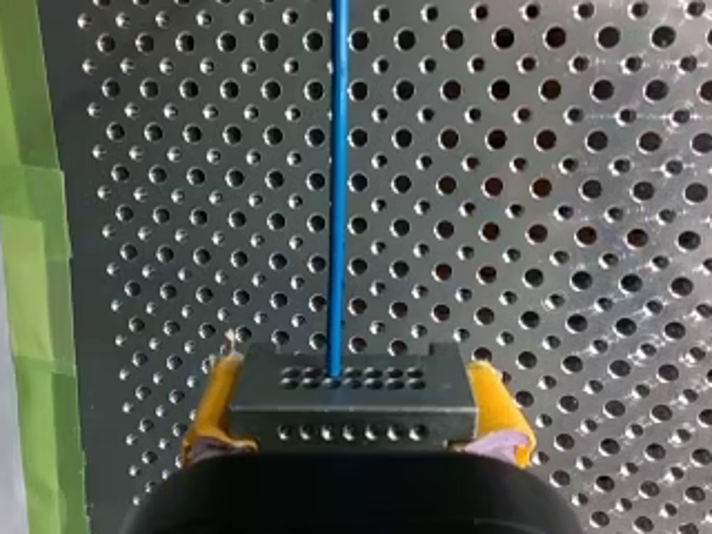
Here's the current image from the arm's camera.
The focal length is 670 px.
3D distance between pixel column 495, row 41 and pixel column 18, row 139 ... 236 millimeters.
pixel column 690, row 341 observed depth ... 296 millimeters.
nearer item, pixel column 18, row 139 vs pixel column 495, row 41 ... Pixel column 495, row 41.
distance from pixel column 690, row 341 to pixel column 595, row 466 ... 75 millimeters.
estimated depth of pixel column 655, row 332 ... 298 millimeters.
distance from camera to pixel column 595, row 466 ... 322 millimeters.
